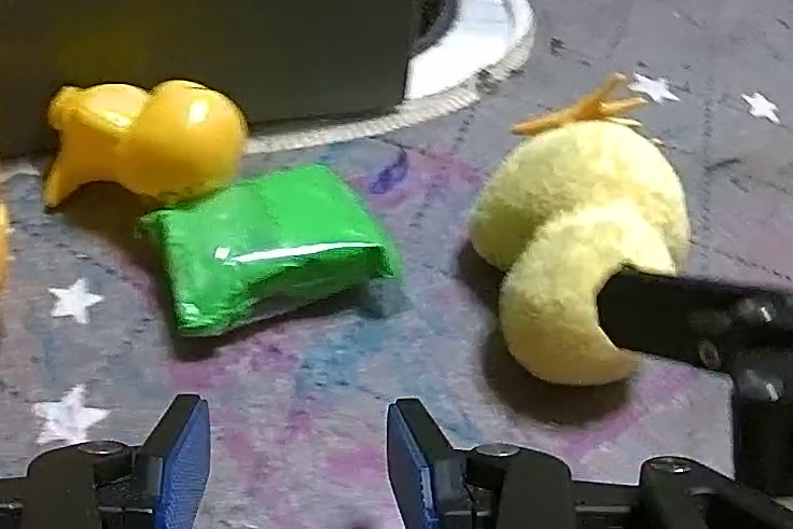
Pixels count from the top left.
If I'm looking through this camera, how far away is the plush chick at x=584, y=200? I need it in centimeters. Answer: 20.6
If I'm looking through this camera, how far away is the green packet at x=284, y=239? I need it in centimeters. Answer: 22.2
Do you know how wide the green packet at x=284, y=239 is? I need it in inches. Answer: 1.6
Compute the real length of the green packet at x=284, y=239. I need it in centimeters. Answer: 6.1
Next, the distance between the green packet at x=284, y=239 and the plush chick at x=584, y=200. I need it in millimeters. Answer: 83
